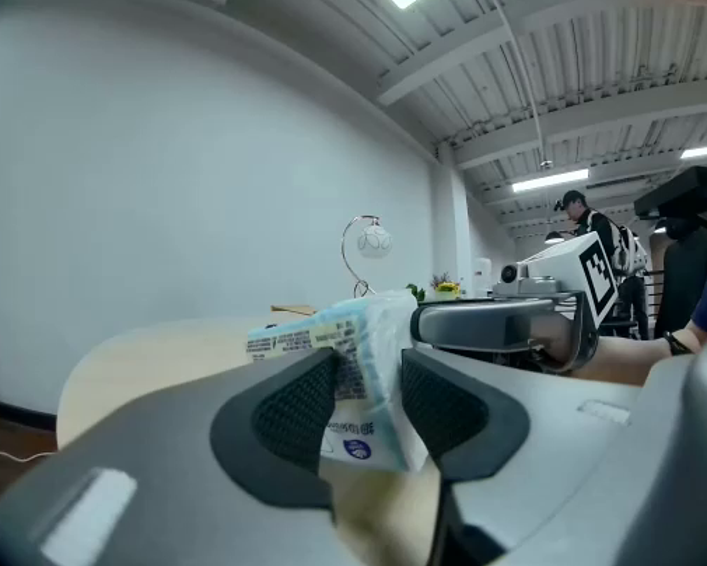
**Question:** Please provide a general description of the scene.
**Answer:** A gripper holds a soft plastic package with printed text above a pale table in a room with a plain, light wall. A lamp and some yellow flowers are visible beyond it, and another gripper device bearing a black-and-white marker is at the right. A person wearing a cap and dark clothing stands in the background beneath a white ceiling with exposed beams.

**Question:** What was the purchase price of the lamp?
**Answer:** The price of the lamp cannot be determined from the photo.

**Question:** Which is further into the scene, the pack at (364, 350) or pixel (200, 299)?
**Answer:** pixel (200, 299)

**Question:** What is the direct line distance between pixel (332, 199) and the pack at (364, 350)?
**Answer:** 59.5 inches

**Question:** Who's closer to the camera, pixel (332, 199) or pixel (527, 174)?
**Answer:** pixel (332, 199)

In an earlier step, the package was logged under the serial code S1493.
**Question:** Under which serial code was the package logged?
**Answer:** Serial code S1493.

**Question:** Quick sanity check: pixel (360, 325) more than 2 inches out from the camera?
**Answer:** yes

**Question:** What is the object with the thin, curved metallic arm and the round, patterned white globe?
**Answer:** It is a decorative lamp.

